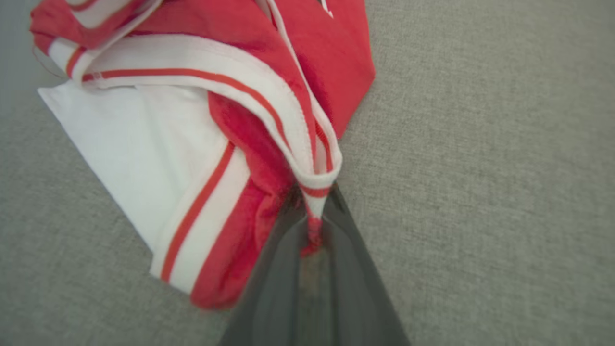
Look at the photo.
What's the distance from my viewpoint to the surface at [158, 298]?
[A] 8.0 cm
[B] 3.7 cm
[A]
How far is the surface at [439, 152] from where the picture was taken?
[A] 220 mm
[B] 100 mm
[B]
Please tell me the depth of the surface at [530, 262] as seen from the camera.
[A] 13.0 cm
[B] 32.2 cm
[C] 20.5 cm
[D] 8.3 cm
[D]
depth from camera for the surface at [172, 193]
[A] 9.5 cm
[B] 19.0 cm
[A]
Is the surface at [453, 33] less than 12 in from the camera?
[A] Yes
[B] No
[A]
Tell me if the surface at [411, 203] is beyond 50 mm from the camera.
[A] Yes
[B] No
[A]
